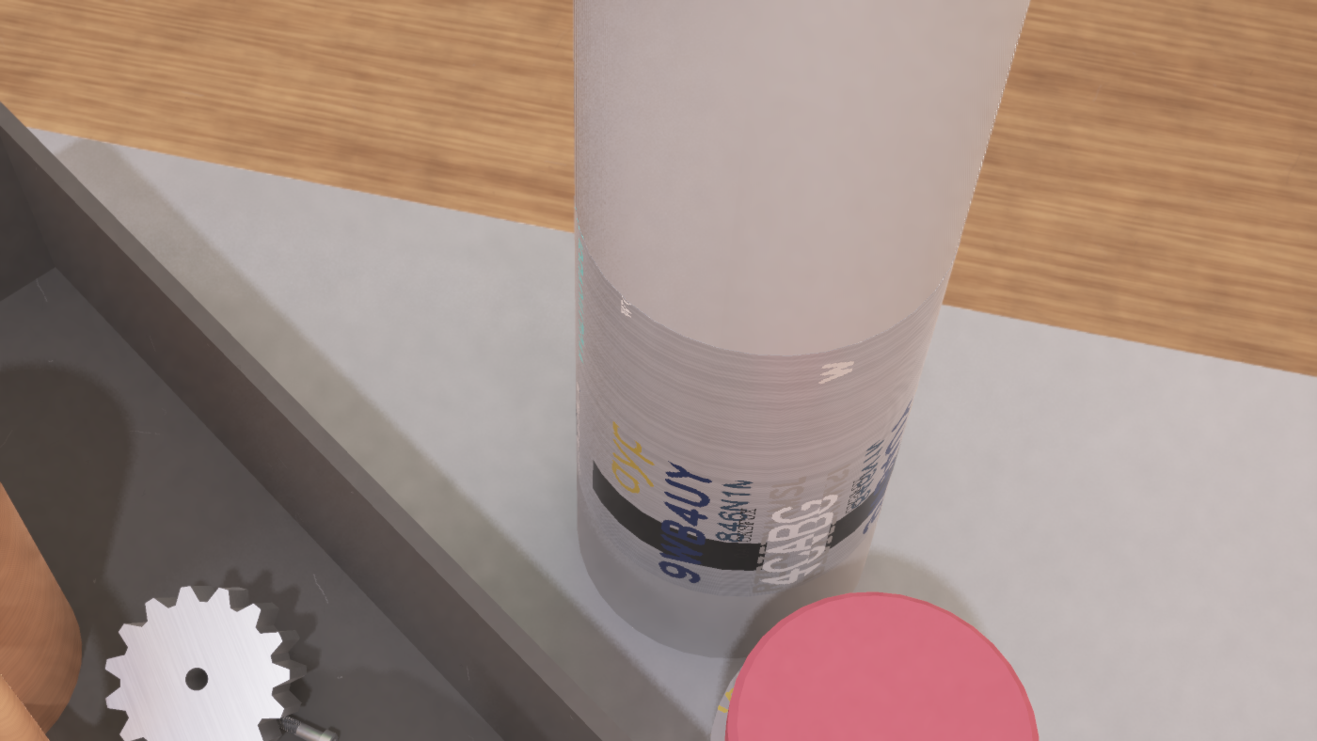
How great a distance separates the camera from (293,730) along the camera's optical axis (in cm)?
47.1

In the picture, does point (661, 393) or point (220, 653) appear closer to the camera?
point (661, 393)

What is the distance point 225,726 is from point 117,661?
33 millimetres

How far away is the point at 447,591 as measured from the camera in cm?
42.8

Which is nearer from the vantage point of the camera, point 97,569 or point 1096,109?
point 97,569

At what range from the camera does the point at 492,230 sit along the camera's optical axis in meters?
0.578

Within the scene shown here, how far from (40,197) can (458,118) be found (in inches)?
48.70

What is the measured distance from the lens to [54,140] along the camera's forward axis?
59.3cm

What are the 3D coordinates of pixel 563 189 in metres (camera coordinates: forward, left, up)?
(1.688, 0.094, 0.177)

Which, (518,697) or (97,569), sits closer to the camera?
(518,697)

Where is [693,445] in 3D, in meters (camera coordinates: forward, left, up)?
(0.402, -0.008, -0.017)

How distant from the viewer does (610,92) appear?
32.6cm

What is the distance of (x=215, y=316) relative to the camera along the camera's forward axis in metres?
0.555

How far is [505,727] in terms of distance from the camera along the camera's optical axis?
0.465 m

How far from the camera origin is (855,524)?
45.3 cm

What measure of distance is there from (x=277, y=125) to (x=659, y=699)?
52.52 inches

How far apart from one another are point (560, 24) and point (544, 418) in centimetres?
133.1
